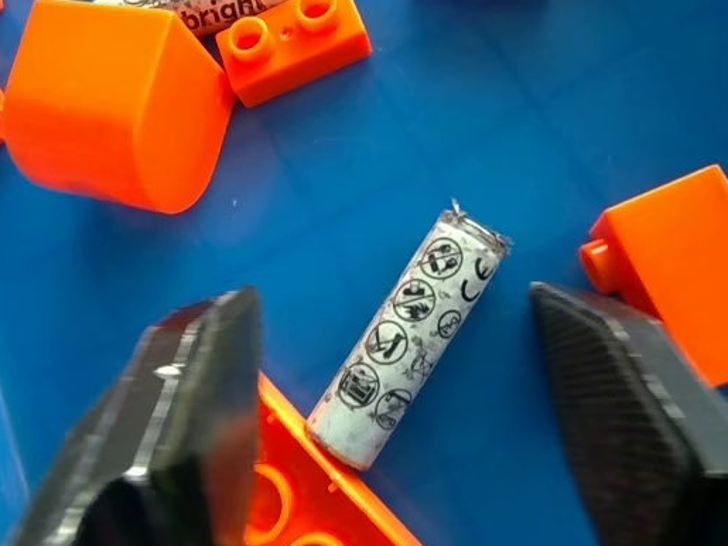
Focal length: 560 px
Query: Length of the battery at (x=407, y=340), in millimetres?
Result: I'd put the battery at (x=407, y=340) at 47 millimetres.
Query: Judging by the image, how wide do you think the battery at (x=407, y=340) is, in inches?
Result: It measures about 0.5 inches.
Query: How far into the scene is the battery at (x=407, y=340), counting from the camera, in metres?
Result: 0.096 metres from the camera.
